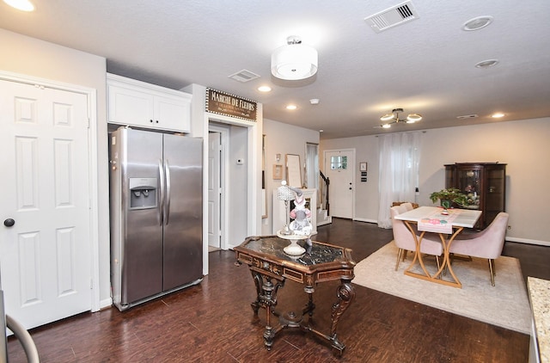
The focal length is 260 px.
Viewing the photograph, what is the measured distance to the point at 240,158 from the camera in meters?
4.40

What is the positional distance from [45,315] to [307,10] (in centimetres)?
335

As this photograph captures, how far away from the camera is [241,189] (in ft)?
14.5

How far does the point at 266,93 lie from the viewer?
3648mm

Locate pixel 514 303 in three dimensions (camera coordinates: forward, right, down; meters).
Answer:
(2.84, 2.61, 1.33)

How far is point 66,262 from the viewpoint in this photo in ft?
7.97

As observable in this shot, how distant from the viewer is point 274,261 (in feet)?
6.64

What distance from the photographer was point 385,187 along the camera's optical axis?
6930 millimetres

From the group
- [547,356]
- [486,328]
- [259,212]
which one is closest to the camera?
[547,356]

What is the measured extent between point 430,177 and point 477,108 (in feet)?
7.63

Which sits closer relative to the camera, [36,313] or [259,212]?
[36,313]

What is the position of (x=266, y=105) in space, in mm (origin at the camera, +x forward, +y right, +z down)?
(4270, -134, -1251)

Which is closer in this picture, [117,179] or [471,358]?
[471,358]

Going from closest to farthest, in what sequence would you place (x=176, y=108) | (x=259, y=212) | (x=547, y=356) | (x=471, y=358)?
1. (x=547, y=356)
2. (x=471, y=358)
3. (x=176, y=108)
4. (x=259, y=212)

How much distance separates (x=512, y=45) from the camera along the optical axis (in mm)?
2268

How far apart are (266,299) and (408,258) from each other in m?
3.18

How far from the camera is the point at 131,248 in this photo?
8.59 feet

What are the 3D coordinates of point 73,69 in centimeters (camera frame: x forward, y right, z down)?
(243, -189, -105)

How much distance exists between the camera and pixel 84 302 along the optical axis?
2529 millimetres

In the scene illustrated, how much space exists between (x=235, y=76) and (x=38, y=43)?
70.2 inches

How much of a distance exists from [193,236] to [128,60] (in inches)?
79.7

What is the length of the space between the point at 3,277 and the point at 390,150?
23.9ft
